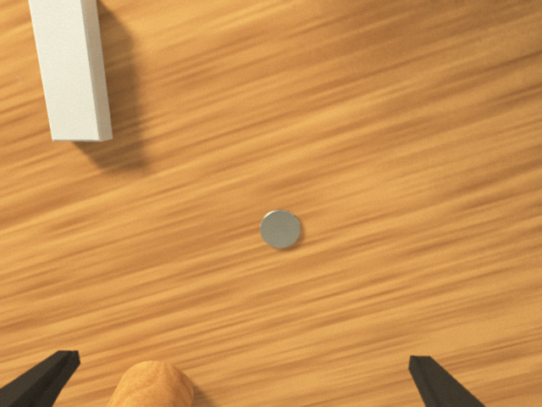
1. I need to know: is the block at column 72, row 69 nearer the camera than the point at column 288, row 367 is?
Yep.
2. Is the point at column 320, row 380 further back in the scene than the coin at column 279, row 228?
Yep.
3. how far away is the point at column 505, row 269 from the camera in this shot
20cm.
